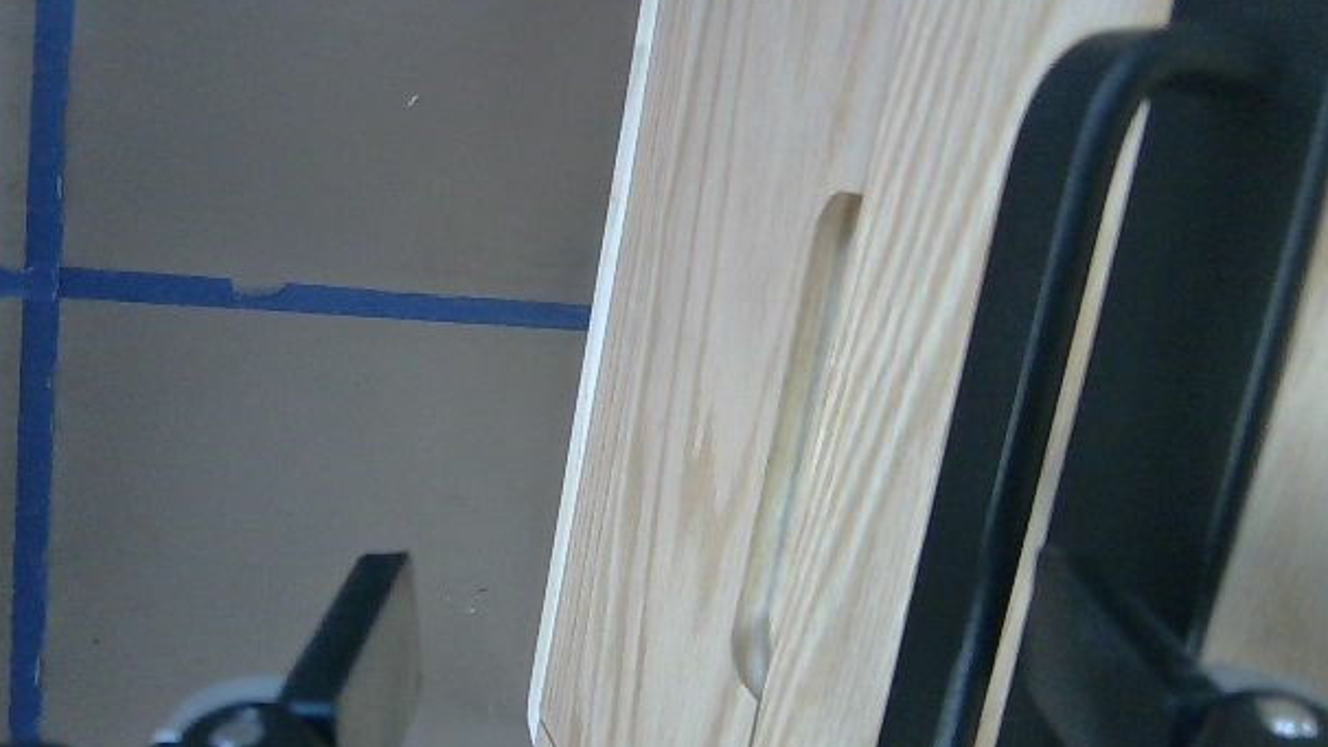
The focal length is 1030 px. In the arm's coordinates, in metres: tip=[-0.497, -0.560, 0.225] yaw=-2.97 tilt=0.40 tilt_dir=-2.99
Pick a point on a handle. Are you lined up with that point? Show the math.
Handle: at (1022, 384)
Going straight down, the gripper lands at: (444, 324)
Error right in the picture ≈ 0.028 m
Error up in the picture ≈ 0.037 m, ignoring height (the point only appears below the landing spot because of the viewpoint)
Picture right, in the arm's axes = (cos(yaw), sin(yaw)) = (cos(-2.97), sin(-2.97)) = (-0.985, -0.171)
Picture up, in the arm's axes = (-sin(yaw), cos(yaw)) = (0.171, -0.985)
Move = error right * picture right + error up * picture up = 0.028 * (-0.985, -0.171) + 0.037 * (0.171, -0.985) = (-0.021, -0.041) m
New position = tip + move = (-0.497, -0.560) + (-0.021, -0.041) = (-0.518, -0.601) m
Distance to move = sqrt((-0.021)^2 + (-0.041)^2) = 0.046 m
Lined up (within 0.02 m)? 0.046 >= 0.02, so no
